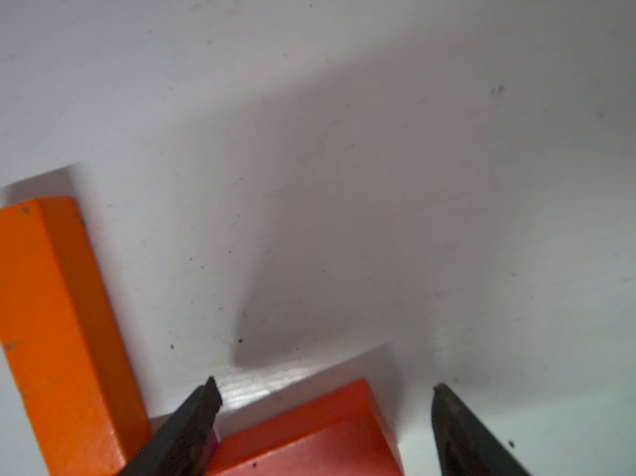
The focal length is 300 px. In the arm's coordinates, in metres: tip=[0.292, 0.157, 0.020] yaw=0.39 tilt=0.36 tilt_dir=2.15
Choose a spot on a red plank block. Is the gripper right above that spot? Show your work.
Red plank block: at (305, 445)
Going straight down, the gripper lands at: (320, 378)
Error right in the image ≈ -0.004 m
Error up in the image ≈ -0.012 m
Image right, in the arm's axes = (cos(yaw), sin(yaw)) = (cos(0.39), sin(0.39)) = (0.925, 0.380)
Image up, in the arm's axes = (-sin(yaw), cos(yaw)) = (-0.380, 0.925)
Move = error right × image right + error up × image up = -0.004 × (0.925, 0.380) + (-0.012) × (-0.380, 0.925) = (0.001, -0.013) m
Goal = tip + move = (0.292, 0.157) + (0.001, -0.013) = (0.293, 0.144) m
Length of the move = √(0.001² + (-0.013)²) = 0.013 m
Lined up (within 0.02 m)? 0.013 < 0.02, so yes
